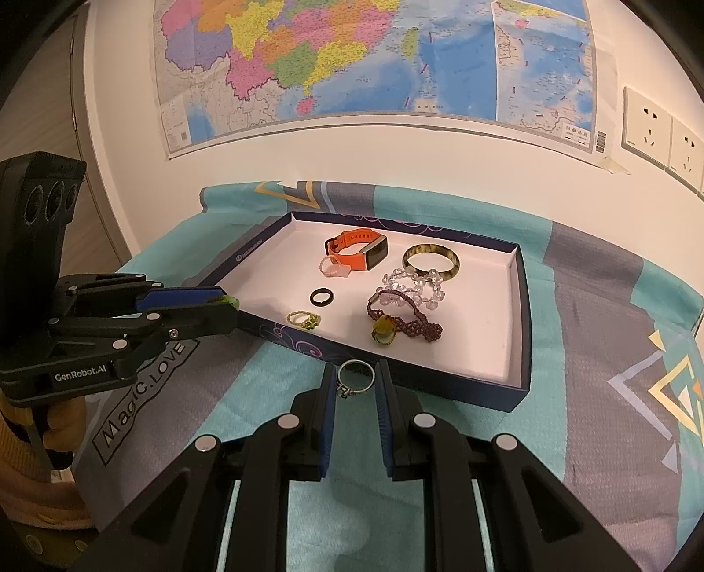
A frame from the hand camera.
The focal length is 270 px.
The depth at the dark blue tray at [440, 387] is 16 centimeters.
Measured point to point, the spot at [321, 364] and the dark blue tray at [440, 387] are 9 centimeters apart.
The spot at [316, 209] has a depth from the camera of 43 centimeters.
Measured from the camera, the closer of the spot at [275, 108] and the spot at [189, 198] is the spot at [275, 108].
The segment joining the spot at [547, 175] and the spot at [188, 207] has a length of 83 centimeters.
The spot at [321, 364] is at a depth of 20 centimeters.
The range from the camera to the spot at [515, 375] is 16 centimeters.
